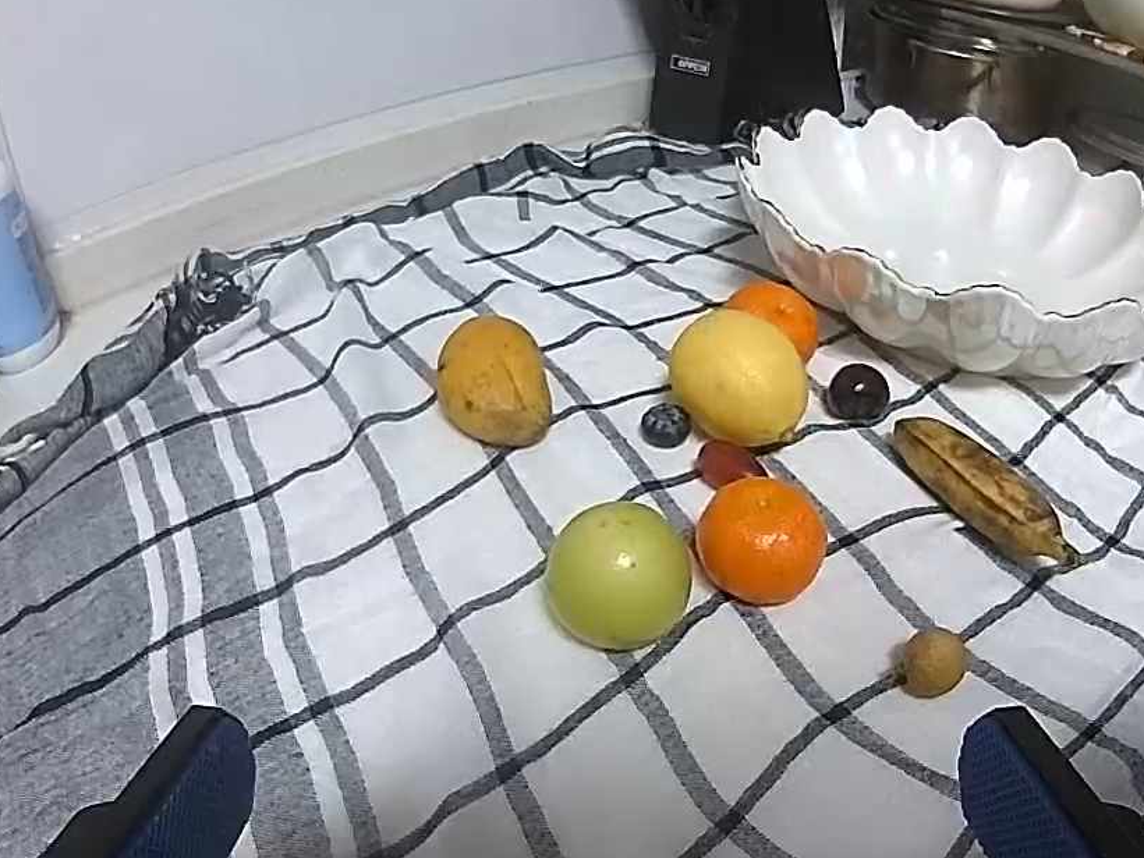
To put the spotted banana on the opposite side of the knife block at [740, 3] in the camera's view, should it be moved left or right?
left
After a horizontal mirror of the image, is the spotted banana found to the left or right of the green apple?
left
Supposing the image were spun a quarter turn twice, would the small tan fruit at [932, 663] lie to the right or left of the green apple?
left
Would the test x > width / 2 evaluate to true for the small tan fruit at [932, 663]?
yes
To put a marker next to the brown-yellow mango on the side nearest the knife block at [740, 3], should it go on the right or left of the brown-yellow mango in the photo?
right
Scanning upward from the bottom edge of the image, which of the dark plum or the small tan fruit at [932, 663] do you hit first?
the small tan fruit
